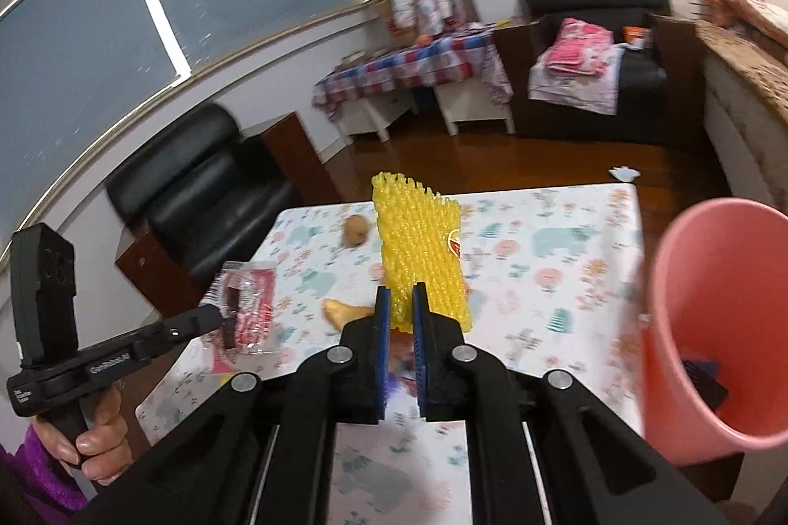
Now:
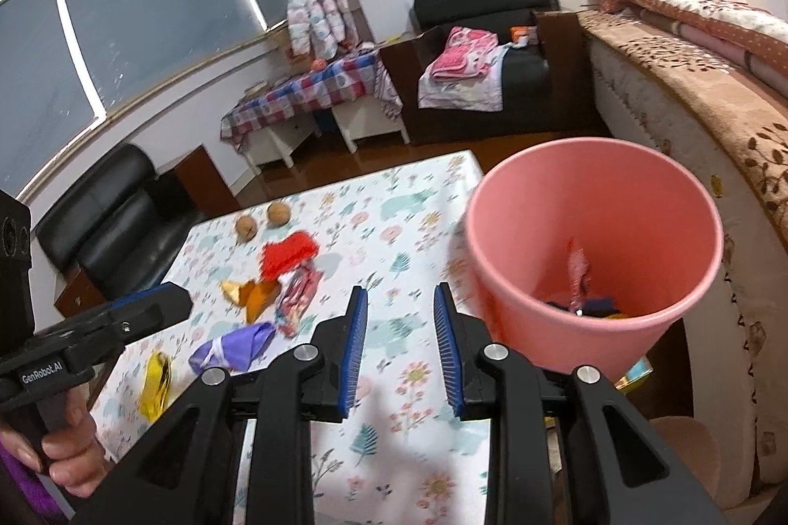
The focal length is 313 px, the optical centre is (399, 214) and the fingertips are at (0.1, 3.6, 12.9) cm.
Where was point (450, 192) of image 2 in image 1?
[617, 236]
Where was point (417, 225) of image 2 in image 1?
[578, 273]
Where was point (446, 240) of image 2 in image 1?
[616, 304]
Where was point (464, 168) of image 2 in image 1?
[630, 208]
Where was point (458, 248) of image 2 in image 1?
[632, 321]
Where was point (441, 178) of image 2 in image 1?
[604, 215]
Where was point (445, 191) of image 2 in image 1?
[610, 233]
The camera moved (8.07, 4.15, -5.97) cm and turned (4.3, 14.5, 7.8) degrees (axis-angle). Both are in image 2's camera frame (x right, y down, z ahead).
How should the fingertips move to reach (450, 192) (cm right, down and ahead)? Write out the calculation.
In image 1: (617, 236)
Lens distortion: too large to triangulate
Depth ≈ 33.3 cm
Right of the camera = (x - centre x) × depth / focal length = (450 - 399) × 33.3 / 313 = 5.4 cm
Down from the camera = (y - centre y) × depth / focal length = (192 - 214) × 33.3 / 313 = -2.3 cm
Offset = (right, down, depth) - fingertips = (5.4, -2.3, 33.3) - (0.1, 3.6, 12.9) = (5.3, -5.9, 20.4) cm
Between the fingers? no
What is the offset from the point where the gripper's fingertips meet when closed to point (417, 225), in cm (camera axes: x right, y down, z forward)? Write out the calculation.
In image 1: (578, 273)
Lens distortion: too large to triangulate
Depth ≈ 32.3 cm
Right of the camera = (x - centre x) × depth / focal length = (417 - 399) × 32.3 / 313 = 1.9 cm
Down from the camera = (y - centre y) × depth / focal length = (225 - 214) × 32.3 / 313 = 1.1 cm
Offset = (right, down, depth) - fingertips = (1.9, 1.1, 32.3) - (0.1, 3.6, 12.9) = (1.8, -2.5, 19.4) cm
Between the fingers? no
